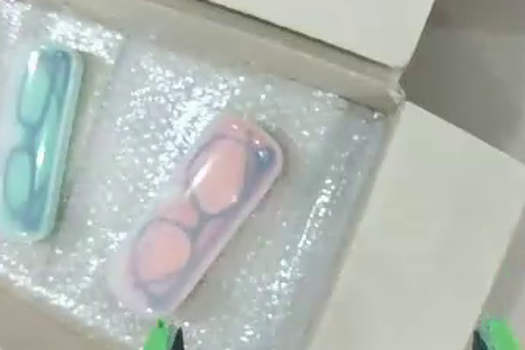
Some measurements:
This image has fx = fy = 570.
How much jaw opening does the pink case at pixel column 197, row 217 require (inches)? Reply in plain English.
The estimated width of the pink case at pixel column 197, row 217 is 2.2 inches.
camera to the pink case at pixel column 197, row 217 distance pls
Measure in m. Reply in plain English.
The pink case at pixel column 197, row 217 appears at a camera distance of 0.425 metres.
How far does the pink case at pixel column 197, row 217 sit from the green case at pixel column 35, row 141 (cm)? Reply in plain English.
The Euclidean distance from the green case at pixel column 35, row 141 to the pink case at pixel column 197, row 217 measures 15.6 centimetres.
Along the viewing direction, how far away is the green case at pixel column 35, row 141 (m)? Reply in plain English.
Seen from the camera, the green case at pixel column 35, row 141 lies at a depth of 0.434 metres.
